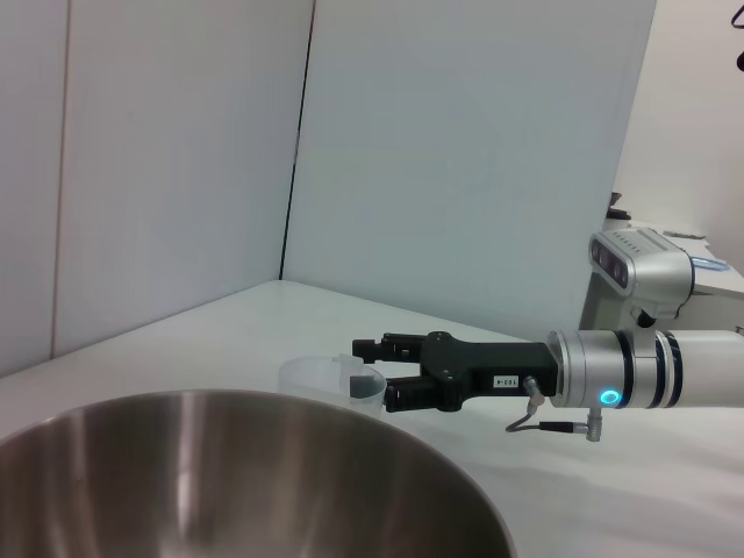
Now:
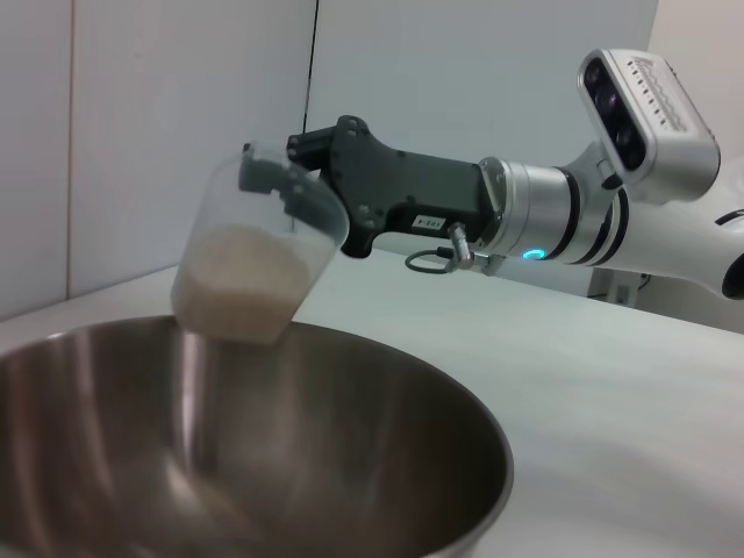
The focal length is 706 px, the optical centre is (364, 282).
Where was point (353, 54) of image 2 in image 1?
[344, 104]
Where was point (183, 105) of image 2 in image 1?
[175, 158]
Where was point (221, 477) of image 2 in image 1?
out of view
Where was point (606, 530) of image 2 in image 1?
out of view
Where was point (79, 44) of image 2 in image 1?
[73, 101]
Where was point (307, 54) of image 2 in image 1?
[298, 104]
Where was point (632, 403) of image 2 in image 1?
[633, 466]
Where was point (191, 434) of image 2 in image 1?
[187, 515]
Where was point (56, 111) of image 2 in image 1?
[48, 168]
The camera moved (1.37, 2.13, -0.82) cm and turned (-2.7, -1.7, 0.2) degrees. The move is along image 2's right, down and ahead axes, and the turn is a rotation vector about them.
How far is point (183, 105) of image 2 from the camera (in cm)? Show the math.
In image 1: (175, 158)
Lens distortion: small
With the camera's turn undone = (175, 158) rotated by (2.7, 1.7, -0.2) degrees = (195, 125)
Parallax in y = 125 − 105 = 20 px
Pixels from centre = 125 − 282 = -157 px
Depth = (focal length × move down − pixels from centre × move ahead) / parallax = (706 × 2.13 − (-157) × (-0.82)) / 20 = (1503.78 − 128.74) / 20 = 1375.04 / 20 = 68.8 cm
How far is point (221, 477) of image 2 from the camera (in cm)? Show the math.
In image 1: out of view, so can't triangulate
Depth ≈ 38.2 cm
